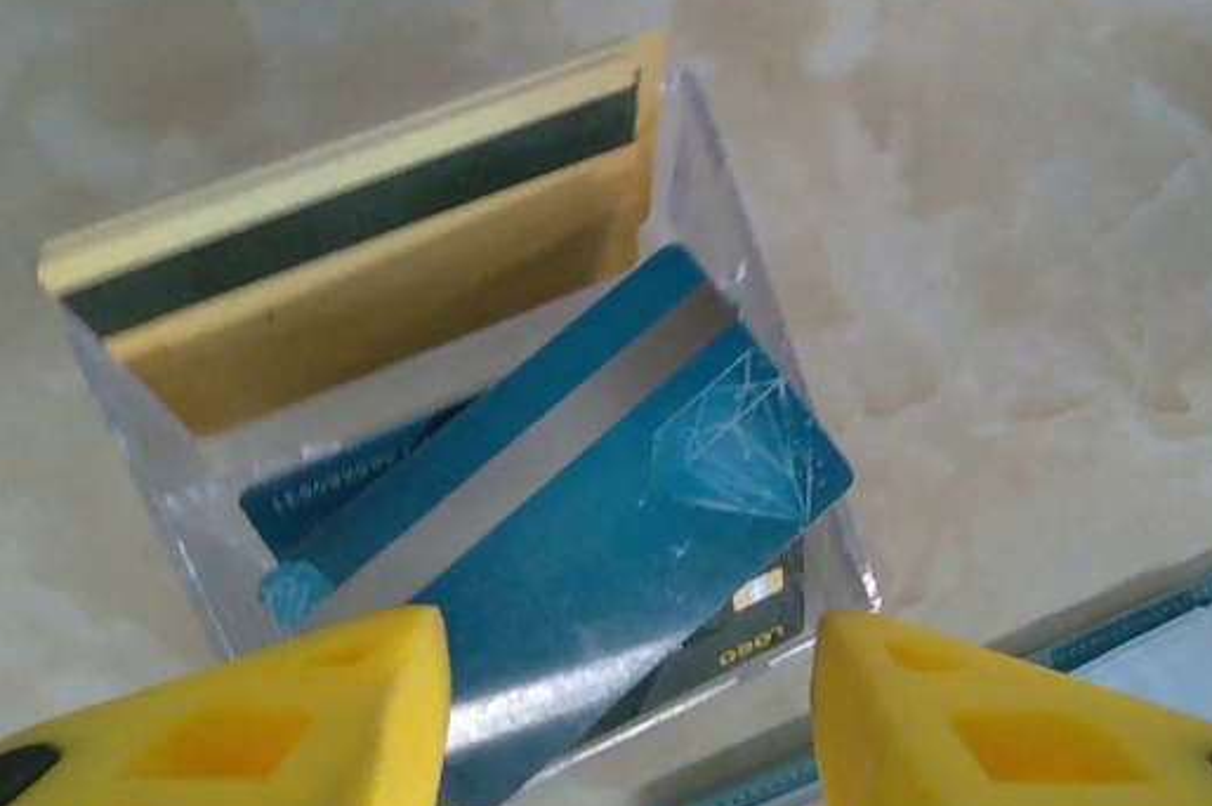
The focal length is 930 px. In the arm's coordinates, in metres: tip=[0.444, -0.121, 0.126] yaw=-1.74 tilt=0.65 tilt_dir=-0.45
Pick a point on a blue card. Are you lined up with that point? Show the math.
Blue card: at (593, 498)
Where the gripper would land if lowered straight down: (557, 587)
Error right in the image: about 0.005 m
Error up in the image: about 0.014 m
Image right, in the arm's axes = (cos(yaw), sin(yaw)) = (cos(-1.74), sin(-1.74)) = (-0.168, -0.986)
Image up, in the arm's axes = (-sin(yaw), cos(yaw)) = (0.986, -0.168)
Move = error right * image right + error up * image up = 0.005 * (-0.168, -0.986) + 0.014 * (0.986, -0.168) = (0.013, -0.007) m
Goal = tip + move = (0.444, -0.121) + (0.013, -0.007) = (0.457, -0.128) m
Length of the move = sqrt(0.013^2 + (-0.007)^2) = 0.015 m
Lined up (within 0.02 m)? 0.015 < 0.02, so yes
